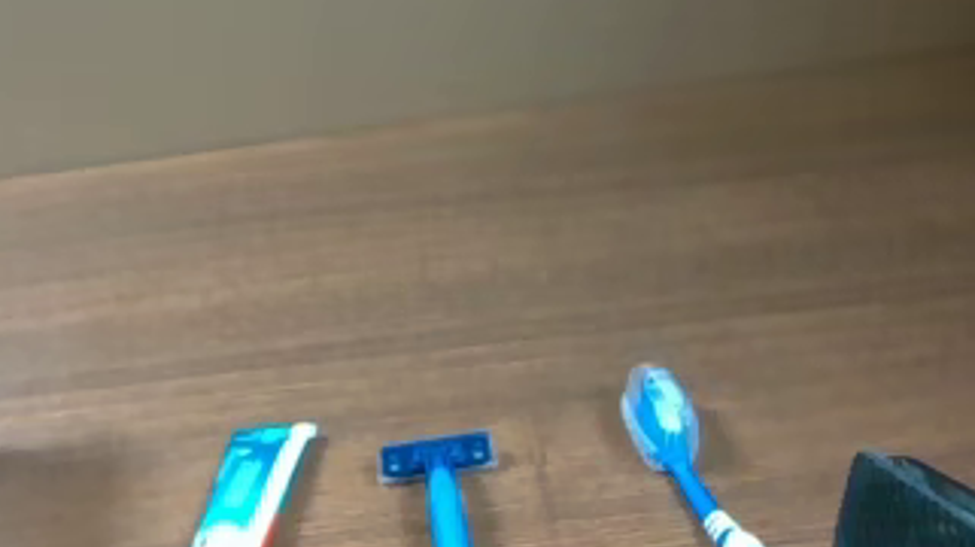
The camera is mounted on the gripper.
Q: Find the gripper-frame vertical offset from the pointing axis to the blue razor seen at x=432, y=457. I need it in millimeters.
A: 180 mm down
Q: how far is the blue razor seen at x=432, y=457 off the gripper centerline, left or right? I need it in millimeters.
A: 13 mm to the right
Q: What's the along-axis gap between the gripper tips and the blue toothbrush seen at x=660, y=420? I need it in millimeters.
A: 198 mm
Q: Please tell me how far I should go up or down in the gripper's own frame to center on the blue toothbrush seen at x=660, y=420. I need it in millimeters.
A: 161 mm down
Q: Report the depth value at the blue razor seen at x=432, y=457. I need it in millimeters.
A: 351 mm
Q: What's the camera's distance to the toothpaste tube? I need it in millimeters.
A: 356 mm
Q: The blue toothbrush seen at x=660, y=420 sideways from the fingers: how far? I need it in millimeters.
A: 92 mm to the right
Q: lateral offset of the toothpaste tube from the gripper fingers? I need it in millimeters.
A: 48 mm to the left
